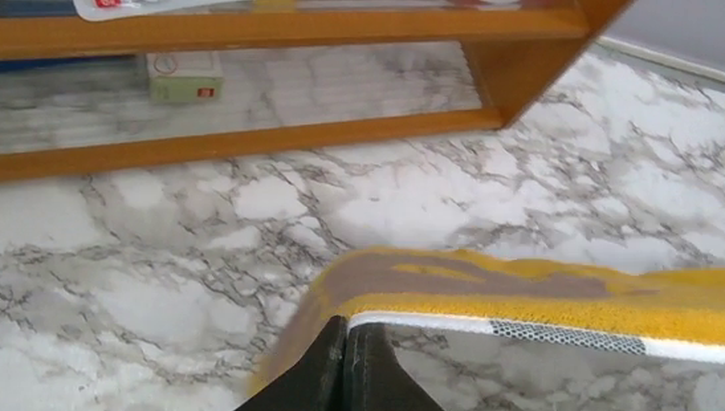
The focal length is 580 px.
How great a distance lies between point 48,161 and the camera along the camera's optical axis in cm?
42.4

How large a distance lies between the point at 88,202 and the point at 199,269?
97 millimetres

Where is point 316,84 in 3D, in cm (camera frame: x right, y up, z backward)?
(-4.2, 10.9, -53.8)

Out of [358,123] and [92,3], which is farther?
[358,123]

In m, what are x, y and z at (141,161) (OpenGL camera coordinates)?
(-0.168, 0.033, -0.447)

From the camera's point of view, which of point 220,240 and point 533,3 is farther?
point 220,240

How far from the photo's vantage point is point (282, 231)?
47.5 centimetres

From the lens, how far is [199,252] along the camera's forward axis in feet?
1.474

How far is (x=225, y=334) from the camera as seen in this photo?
0.430 m

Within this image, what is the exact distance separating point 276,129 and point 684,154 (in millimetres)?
460

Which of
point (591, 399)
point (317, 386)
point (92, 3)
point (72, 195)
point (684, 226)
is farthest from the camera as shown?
point (684, 226)

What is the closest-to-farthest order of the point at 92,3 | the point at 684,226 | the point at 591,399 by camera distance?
1. the point at 92,3
2. the point at 591,399
3. the point at 684,226

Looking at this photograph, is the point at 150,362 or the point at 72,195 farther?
the point at 72,195

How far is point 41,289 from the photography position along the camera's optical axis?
40.9cm

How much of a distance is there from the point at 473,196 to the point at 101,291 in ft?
1.070

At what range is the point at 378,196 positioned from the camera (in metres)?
0.511

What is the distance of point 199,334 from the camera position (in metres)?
0.425

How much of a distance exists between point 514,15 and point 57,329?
389 millimetres

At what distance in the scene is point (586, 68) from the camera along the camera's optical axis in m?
0.646

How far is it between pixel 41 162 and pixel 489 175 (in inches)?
14.83

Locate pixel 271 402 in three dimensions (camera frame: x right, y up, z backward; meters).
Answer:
(-0.014, -0.030, -0.086)

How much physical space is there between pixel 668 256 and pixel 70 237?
552mm

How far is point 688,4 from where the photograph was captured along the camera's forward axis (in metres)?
0.631
